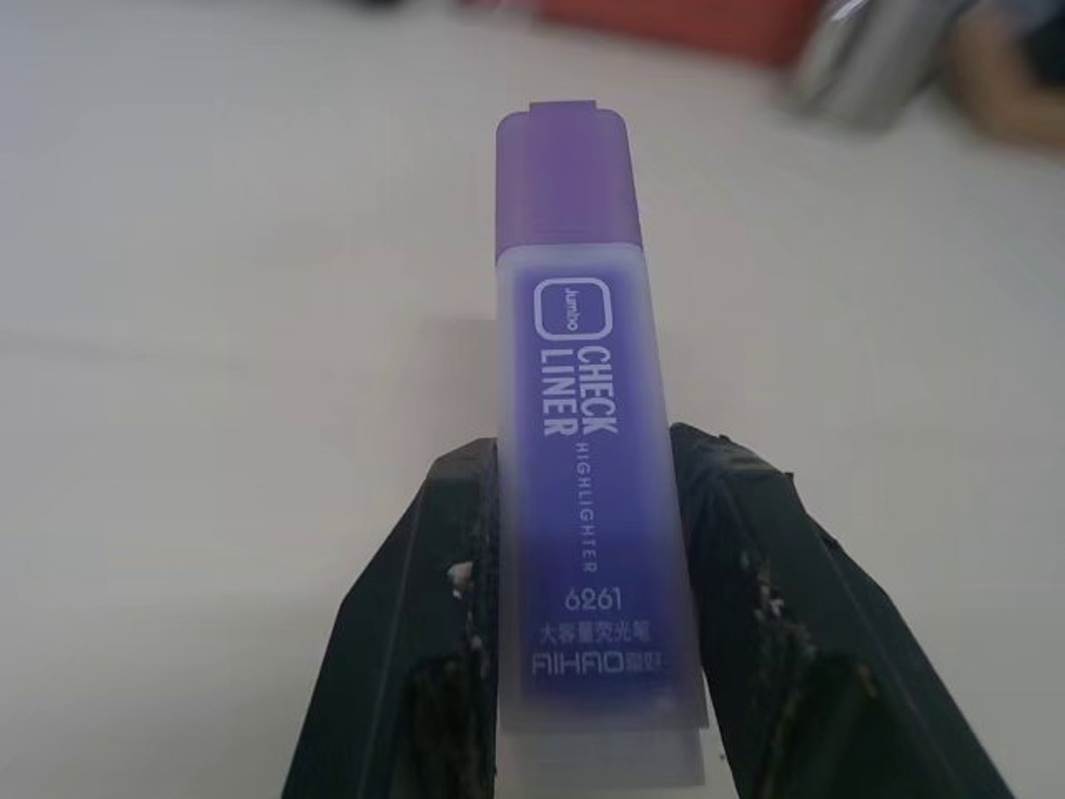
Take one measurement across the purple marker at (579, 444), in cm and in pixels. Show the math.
Actual size ≈ 2.3 cm
Edges: (499, 445), (669, 444)
Size in the image = √((669 − 499)² + (445 − 444)²) = 170 px
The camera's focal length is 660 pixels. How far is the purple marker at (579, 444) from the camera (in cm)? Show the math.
Depth = focal length × actual size / size in the image = 660 × 2.3 / 170 = 8.9 cm
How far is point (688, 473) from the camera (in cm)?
8.7
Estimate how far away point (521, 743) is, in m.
0.077
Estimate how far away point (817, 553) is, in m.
0.066
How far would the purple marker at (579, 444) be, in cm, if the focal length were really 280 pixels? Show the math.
Depth = focal length × actual size / size in the image = 280 × 2.3 / 170 = 3.8 cm
